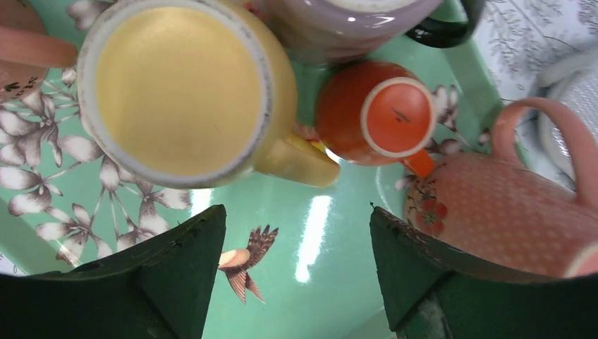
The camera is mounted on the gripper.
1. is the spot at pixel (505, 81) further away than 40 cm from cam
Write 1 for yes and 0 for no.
0
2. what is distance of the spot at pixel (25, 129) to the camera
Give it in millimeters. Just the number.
182
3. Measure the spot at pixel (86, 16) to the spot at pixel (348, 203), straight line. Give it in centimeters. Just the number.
19.5
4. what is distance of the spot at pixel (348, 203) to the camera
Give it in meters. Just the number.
0.212
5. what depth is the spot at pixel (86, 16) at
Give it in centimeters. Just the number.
17.0
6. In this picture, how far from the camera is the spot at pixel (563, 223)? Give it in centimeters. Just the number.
12.5
